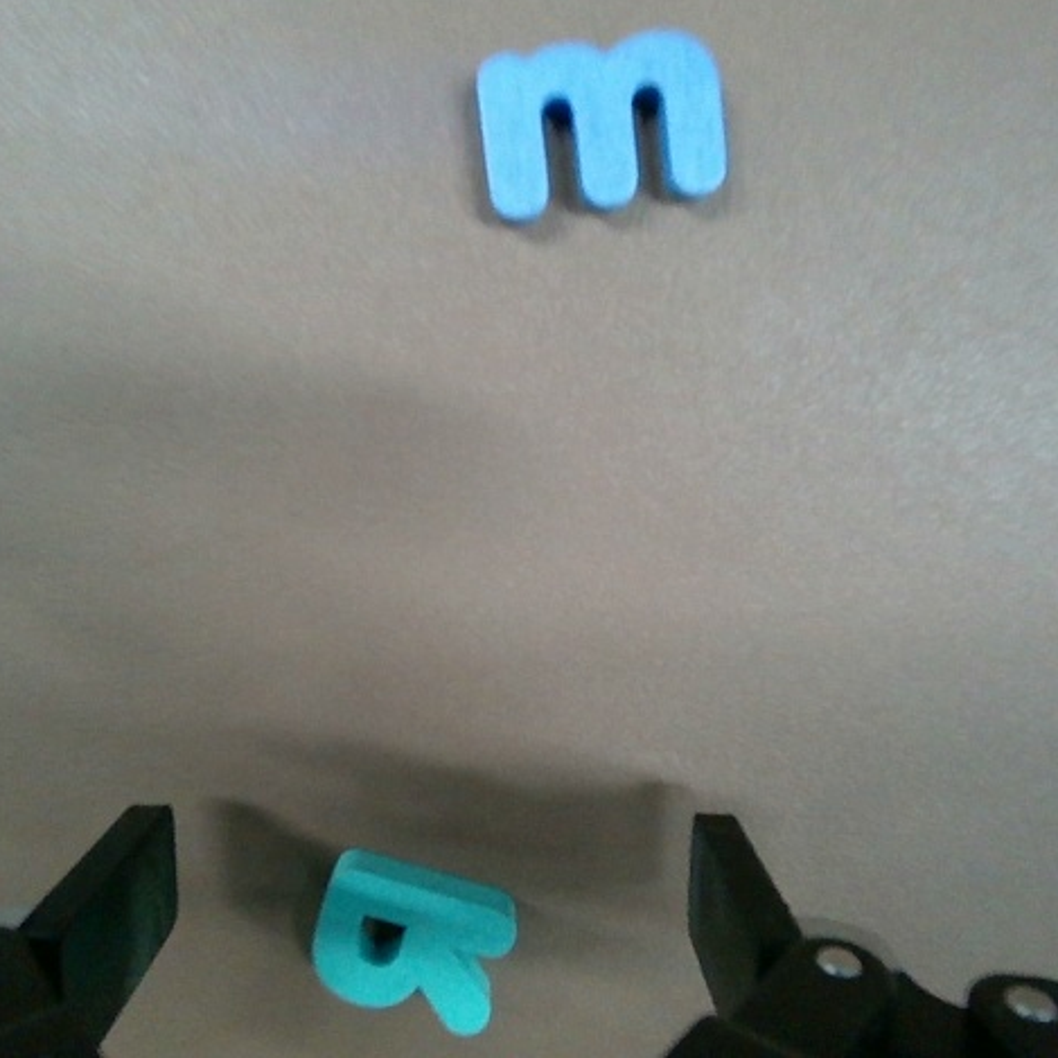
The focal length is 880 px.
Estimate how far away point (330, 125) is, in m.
0.138
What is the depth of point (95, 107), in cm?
13.8
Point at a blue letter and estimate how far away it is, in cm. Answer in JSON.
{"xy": [666, 64], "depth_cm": 12.8}
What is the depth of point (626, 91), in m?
0.128
